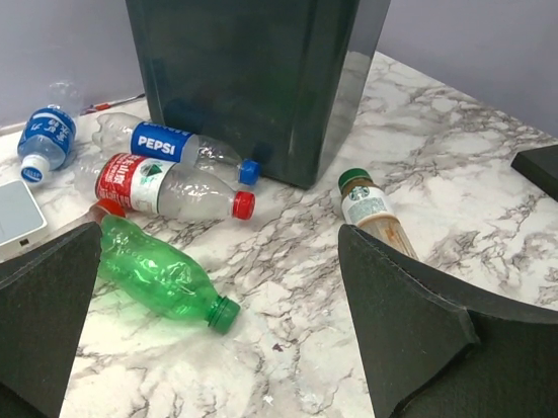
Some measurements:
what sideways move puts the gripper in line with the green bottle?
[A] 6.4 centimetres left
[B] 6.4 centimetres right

[A]

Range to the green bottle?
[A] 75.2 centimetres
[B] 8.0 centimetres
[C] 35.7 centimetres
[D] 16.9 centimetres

[C]

